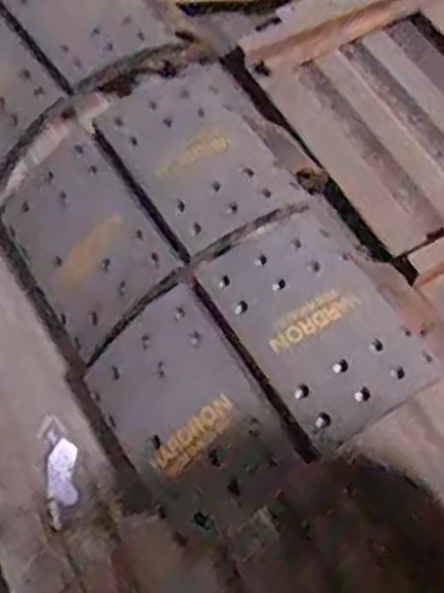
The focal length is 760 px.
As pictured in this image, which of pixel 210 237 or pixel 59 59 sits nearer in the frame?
pixel 210 237

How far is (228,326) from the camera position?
26.66 inches

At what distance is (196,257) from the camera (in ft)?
2.32

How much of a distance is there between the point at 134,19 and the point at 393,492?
57.1 centimetres

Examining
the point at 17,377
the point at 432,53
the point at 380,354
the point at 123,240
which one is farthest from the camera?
the point at 432,53

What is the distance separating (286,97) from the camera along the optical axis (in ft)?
3.16

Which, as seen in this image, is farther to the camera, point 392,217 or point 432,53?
point 432,53

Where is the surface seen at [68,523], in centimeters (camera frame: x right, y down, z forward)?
(-14.8, 21.7, 76.2)

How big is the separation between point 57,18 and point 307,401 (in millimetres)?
505

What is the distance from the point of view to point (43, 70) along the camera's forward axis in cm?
80.3

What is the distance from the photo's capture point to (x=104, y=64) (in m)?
0.80

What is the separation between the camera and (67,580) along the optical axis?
750mm

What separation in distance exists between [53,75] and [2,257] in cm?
22.3

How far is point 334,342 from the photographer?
2.195 ft

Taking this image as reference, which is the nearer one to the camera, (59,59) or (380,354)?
(380,354)

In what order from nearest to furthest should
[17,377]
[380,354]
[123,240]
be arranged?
1. [380,354]
2. [123,240]
3. [17,377]

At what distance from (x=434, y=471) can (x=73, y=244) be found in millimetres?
427

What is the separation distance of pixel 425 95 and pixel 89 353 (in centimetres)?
55.9

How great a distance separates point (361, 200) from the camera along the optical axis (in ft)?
2.94

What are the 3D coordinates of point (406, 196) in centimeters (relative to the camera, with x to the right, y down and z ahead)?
(22.3, -12.1, 91.4)

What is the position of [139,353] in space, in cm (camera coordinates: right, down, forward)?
(-7.6, 5.2, 71.4)

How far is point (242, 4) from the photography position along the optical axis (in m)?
0.98

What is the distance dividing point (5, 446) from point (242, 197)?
13.48 inches
